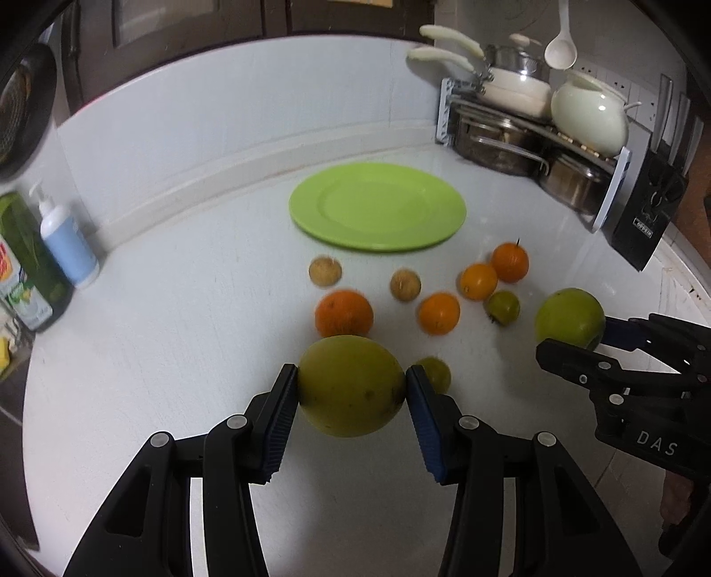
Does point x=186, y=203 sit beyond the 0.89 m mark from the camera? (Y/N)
N
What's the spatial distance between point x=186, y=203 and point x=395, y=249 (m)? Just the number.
0.346
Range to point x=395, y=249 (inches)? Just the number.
11.1
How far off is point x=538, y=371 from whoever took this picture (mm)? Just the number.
183
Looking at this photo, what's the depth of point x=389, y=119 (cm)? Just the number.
47.2
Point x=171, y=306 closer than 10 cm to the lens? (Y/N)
N
